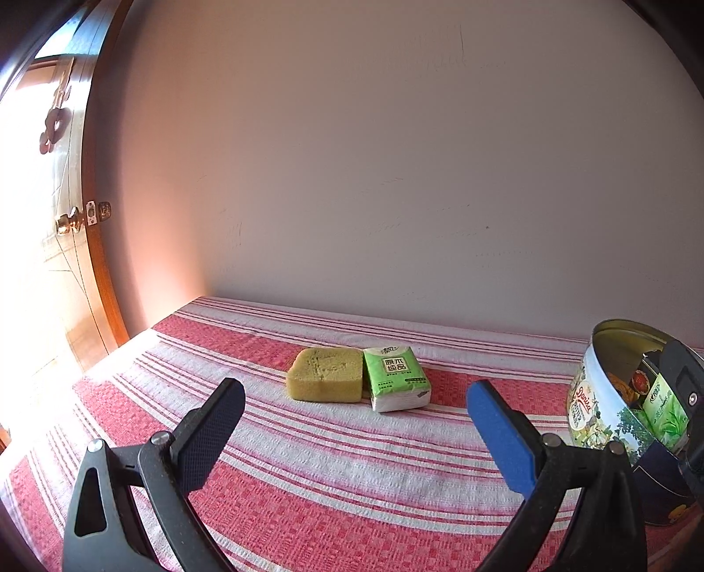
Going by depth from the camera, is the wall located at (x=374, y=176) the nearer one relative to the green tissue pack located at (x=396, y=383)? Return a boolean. false
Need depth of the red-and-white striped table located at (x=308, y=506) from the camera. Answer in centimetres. 13.4 cm
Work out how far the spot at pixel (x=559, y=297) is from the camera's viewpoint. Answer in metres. 0.293 m
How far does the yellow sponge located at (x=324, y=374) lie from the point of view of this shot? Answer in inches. 8.9 in
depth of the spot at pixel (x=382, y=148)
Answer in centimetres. 29.3 cm
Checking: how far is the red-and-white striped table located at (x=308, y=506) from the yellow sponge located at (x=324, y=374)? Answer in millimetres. 114 mm
